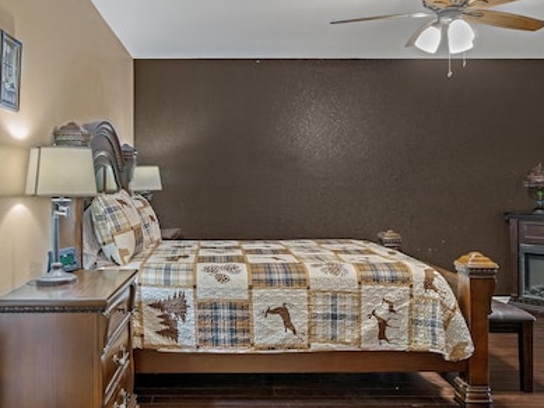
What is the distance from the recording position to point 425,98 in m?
5.90

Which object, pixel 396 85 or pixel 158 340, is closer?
pixel 158 340

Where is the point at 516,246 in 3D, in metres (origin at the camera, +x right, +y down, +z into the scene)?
(2.43, 0.42, 5.84)

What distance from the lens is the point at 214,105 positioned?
18.7 feet

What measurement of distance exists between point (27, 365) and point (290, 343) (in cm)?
147

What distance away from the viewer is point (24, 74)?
2534 mm

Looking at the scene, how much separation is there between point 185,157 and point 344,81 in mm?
1815

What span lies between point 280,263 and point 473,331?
110cm

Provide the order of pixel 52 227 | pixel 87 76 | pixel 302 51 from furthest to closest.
pixel 302 51 → pixel 87 76 → pixel 52 227

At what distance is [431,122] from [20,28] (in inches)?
174

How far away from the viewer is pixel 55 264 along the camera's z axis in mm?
2399

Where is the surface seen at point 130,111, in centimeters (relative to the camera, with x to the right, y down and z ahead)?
(-141, -93, 548)

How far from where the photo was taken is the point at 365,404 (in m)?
3.14

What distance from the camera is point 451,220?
596 centimetres

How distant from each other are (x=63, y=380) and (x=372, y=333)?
5.61 feet

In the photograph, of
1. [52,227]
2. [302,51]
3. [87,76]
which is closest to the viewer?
[52,227]

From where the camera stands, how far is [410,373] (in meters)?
3.66

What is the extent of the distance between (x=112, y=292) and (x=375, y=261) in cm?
166

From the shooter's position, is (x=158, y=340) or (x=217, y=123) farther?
(x=217, y=123)

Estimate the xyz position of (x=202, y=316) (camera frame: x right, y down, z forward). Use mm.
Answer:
(-384, 612, 3047)

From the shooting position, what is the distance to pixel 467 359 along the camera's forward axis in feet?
10.3

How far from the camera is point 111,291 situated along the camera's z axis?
2.21 m
